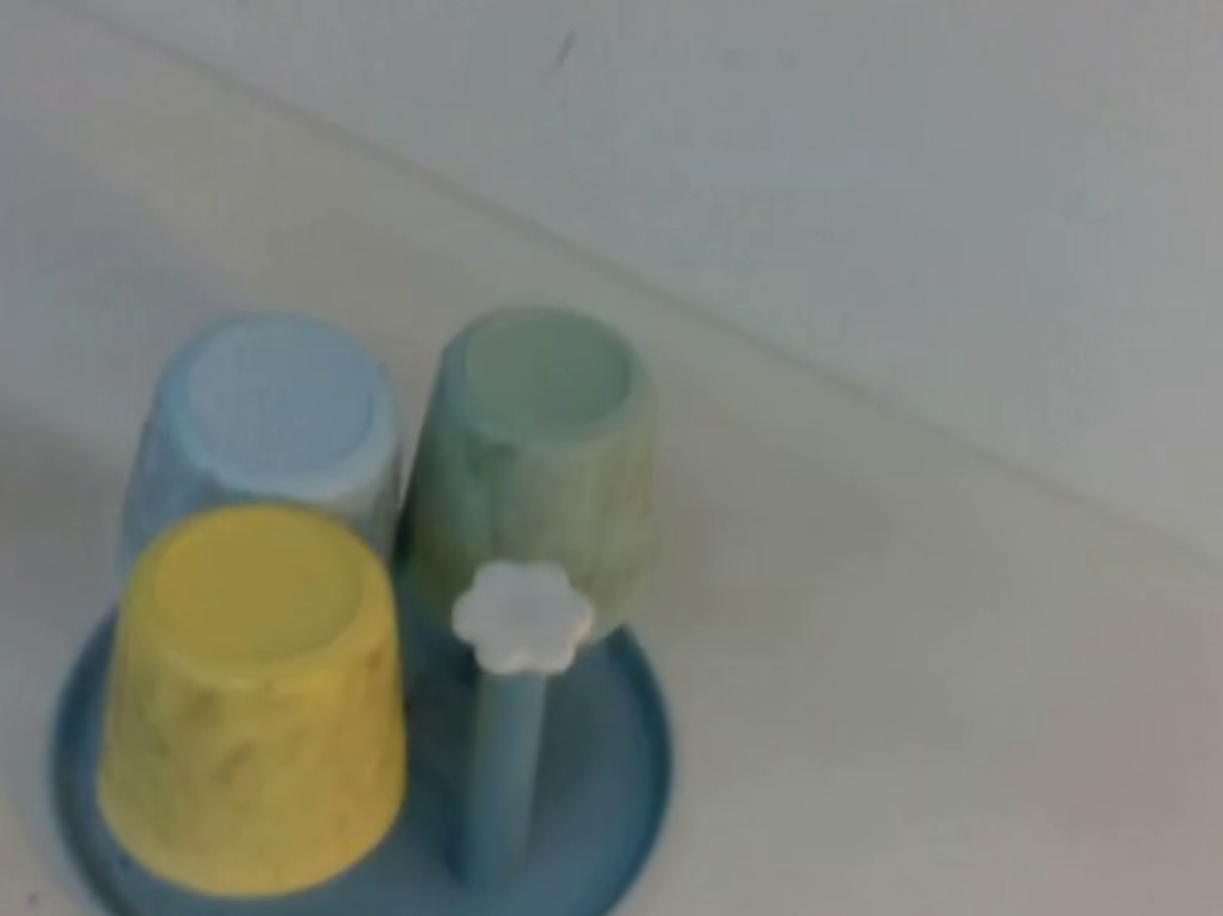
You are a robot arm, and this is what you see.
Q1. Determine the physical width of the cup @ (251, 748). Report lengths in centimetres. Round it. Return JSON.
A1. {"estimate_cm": 7}

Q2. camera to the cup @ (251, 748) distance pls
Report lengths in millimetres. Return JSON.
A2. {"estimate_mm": 342}

